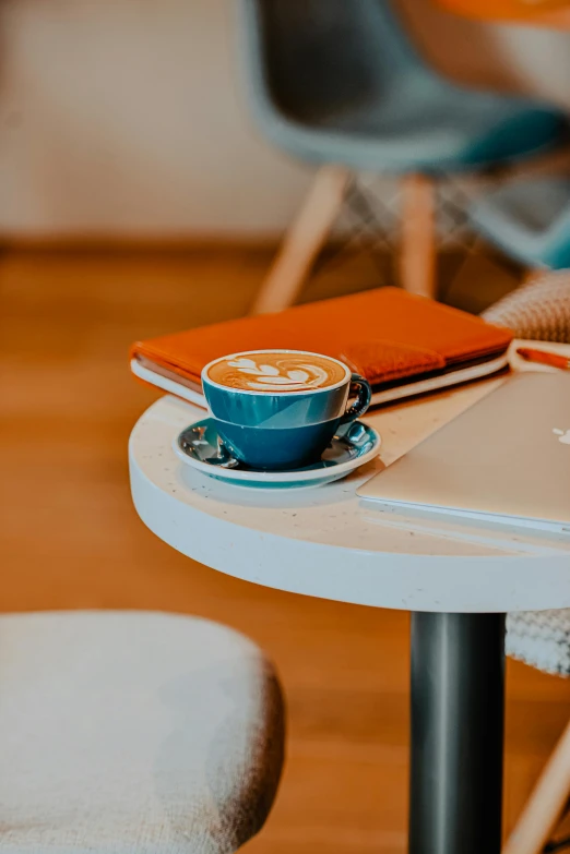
the teal saucer at (239,474) max extent ... 0.128 metres
the latte art foam at (276,372) maximum length ... 0.090 metres
length estimate for the orange notebook at (344,334) ... 0.286 metres
the orange notebook at (344,334) depth from viewpoint ... 1.297 metres
